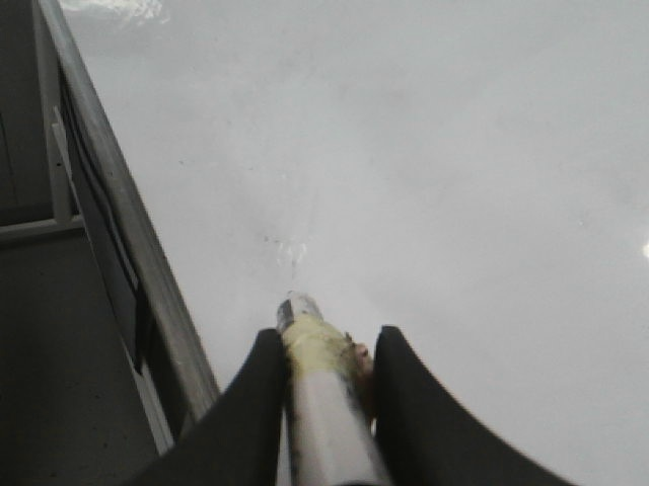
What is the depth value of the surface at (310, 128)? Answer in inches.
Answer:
Maybe 12.6in.
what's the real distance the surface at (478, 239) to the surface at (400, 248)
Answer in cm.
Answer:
Straight line: 4.1cm.
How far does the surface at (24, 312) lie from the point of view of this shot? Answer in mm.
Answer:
About 1121mm from the camera.
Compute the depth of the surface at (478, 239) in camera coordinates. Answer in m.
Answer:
About 0.260m from the camera.
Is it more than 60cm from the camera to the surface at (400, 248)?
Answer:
No.
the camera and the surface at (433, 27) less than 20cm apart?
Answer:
No.
